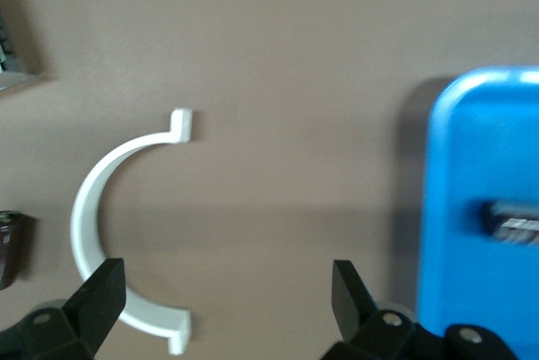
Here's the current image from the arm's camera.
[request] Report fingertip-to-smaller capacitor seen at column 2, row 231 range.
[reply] approx 23.1 cm
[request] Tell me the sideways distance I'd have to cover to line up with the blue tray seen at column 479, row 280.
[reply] That's 19.1 cm to the right.
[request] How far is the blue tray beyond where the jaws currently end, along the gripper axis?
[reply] Looks like 10.8 cm.
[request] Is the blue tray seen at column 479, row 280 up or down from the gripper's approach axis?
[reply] Move down.
